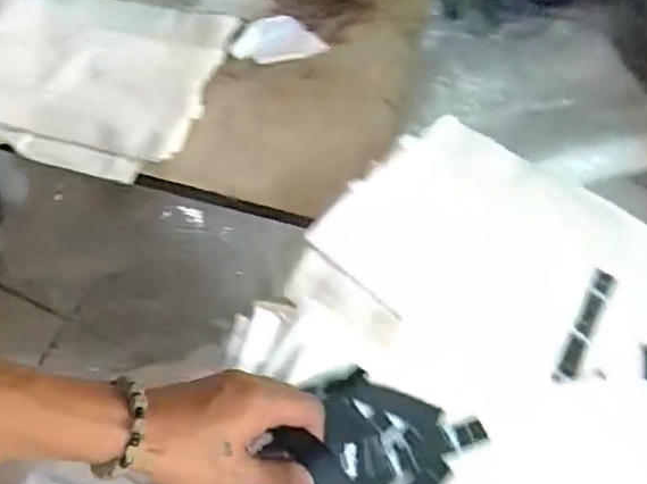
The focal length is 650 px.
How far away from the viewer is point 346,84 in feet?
3.452

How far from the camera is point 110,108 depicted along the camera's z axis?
3.223ft

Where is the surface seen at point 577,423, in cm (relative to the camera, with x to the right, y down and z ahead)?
(27.5, 19.8, 74.0)

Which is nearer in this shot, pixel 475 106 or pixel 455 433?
pixel 455 433

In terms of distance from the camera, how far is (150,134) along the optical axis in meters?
0.914

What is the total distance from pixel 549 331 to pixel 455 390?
0.480 feet

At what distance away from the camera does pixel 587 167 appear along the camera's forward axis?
1419 mm

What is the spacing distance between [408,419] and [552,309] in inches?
11.92

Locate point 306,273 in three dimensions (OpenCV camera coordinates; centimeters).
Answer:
(-2.2, 3.8, 79.5)

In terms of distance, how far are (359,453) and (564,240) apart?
0.524m

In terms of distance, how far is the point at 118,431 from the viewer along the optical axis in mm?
349

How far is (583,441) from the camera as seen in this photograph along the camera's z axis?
0.730m

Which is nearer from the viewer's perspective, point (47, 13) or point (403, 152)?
point (403, 152)

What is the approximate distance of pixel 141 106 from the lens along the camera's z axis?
993 mm

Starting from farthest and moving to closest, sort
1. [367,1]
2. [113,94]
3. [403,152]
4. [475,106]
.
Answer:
[475,106] > [367,1] > [113,94] > [403,152]

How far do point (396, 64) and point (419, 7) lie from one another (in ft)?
0.584

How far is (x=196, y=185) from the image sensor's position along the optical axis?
94.2 cm

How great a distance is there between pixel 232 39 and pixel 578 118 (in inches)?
29.81

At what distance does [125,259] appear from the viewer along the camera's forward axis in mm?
1171

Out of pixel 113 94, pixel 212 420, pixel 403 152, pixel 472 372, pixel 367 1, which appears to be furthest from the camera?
pixel 367 1

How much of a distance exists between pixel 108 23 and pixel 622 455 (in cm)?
98.2

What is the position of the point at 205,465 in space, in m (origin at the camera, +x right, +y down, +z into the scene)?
(-0.068, 0.127, 0.368)
